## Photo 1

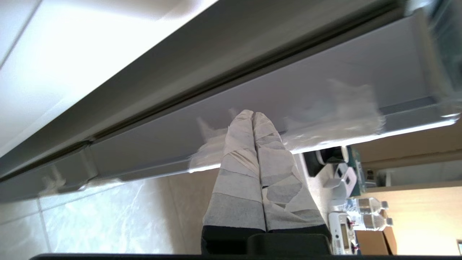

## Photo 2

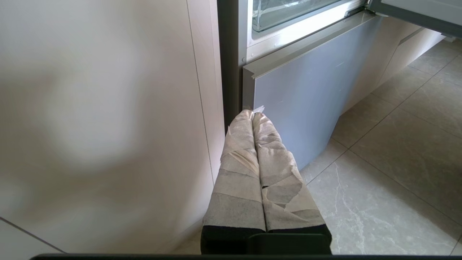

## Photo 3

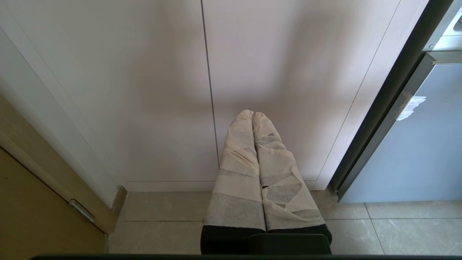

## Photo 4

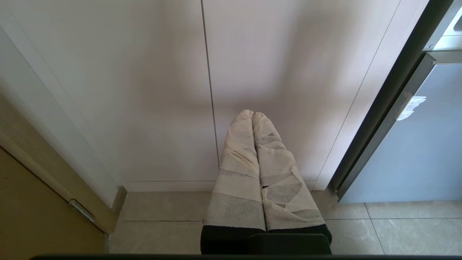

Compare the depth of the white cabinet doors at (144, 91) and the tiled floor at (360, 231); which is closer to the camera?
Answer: the white cabinet doors
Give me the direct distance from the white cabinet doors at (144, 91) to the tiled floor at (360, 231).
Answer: 106.6 cm
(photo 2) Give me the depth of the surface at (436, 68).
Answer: 180.7 cm
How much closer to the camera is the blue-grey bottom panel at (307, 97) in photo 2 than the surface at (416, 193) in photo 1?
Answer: 86.4 cm
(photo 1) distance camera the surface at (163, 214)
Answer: 128.1 cm
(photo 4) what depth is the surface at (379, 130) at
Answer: 78.3 cm
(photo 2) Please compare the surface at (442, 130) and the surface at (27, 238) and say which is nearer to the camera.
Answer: the surface at (27, 238)
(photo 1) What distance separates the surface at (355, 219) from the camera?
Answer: 90.1 cm
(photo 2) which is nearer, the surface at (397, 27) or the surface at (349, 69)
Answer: the surface at (349, 69)
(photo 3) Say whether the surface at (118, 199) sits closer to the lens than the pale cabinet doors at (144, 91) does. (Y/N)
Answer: N
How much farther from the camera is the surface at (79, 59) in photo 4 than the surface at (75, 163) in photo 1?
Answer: 23.4 cm
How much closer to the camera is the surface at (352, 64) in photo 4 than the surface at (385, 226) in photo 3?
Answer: 39.7 cm
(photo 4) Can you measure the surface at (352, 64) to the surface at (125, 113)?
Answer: 70.2 cm
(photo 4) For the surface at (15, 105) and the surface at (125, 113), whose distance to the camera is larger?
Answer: the surface at (125, 113)
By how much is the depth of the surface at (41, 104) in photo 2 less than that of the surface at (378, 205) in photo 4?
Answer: 74.5 cm
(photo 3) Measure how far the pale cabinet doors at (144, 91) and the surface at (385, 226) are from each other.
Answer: 115.5 cm
